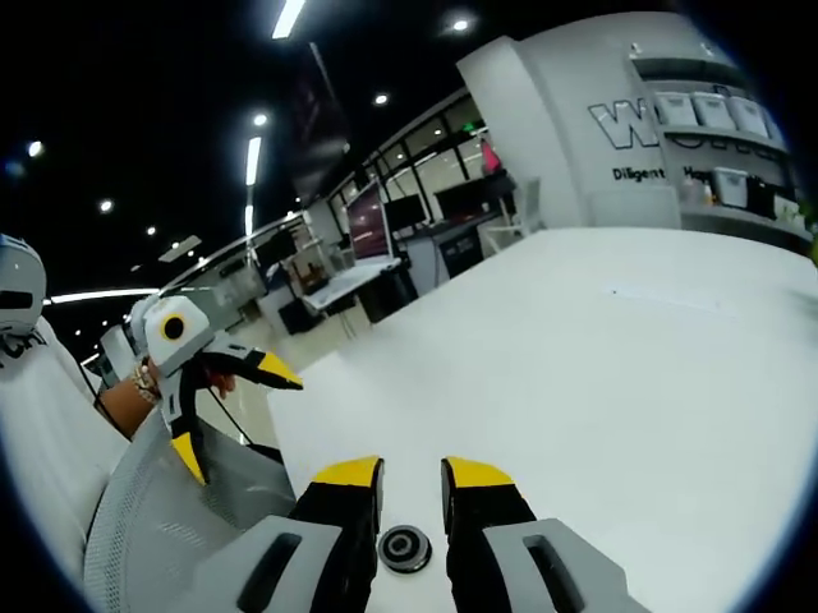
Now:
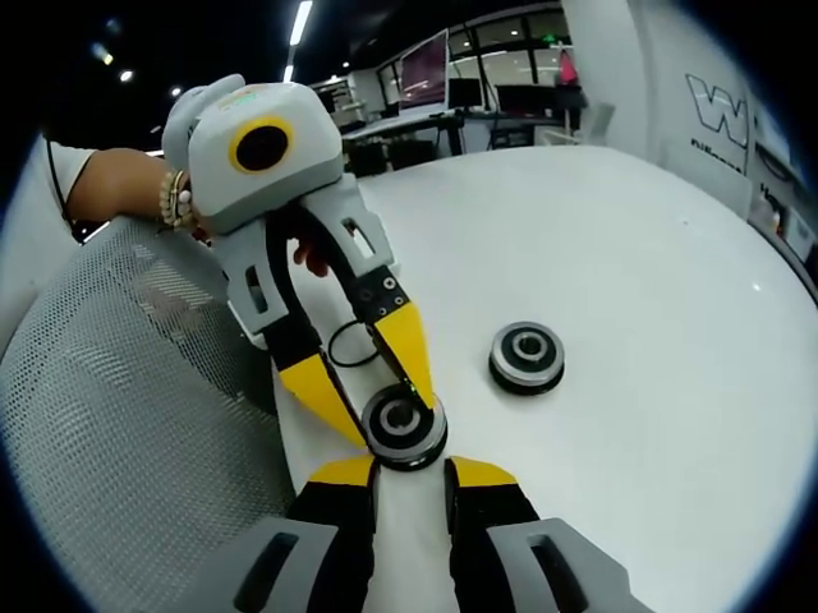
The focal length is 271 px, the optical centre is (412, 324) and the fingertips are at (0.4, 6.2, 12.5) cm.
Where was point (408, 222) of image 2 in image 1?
[377, 391]
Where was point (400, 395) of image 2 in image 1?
[400, 532]
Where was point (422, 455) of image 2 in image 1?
[415, 565]
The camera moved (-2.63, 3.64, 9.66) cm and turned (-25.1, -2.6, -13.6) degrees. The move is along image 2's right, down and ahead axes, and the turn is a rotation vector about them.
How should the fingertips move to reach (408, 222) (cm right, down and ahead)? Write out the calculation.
Match in image 1: (377, 391)
Lens distortion: too large to triangulate
Depth by eye ≈ 30.4 cm
Right of the camera ≈ -0.5 cm
Down from the camera ≈ -12.0 cm
From the fingertips = (right, down, depth) - fingertips = (-0.5, -12.0, 30.4) - (0.4, 6.2, 12.5) = (-0.9, -18.2, 17.9) cm
Between the fingers? no
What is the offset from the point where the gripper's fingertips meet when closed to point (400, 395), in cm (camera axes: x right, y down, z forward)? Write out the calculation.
Match in image 1: (400, 532)
Lens distortion: too large to triangulate
Depth by eye ≈ 13.1 cm
Right of the camera = (x - centre x) · depth / focal length = (400 - 412) · 13.1 / 271 = -0.6 cm
Down from the camera = (y - centre y) · depth / focal length = (395 - 324) · 13.1 / 271 = 3.4 cm
From the fingertips = (right, down, depth) - fingertips = (-0.6, 3.4, 13.1) - (0.4, 6.2, 12.5) = (-1.0, -2.8, 0.6) cm
Between the fingers? no
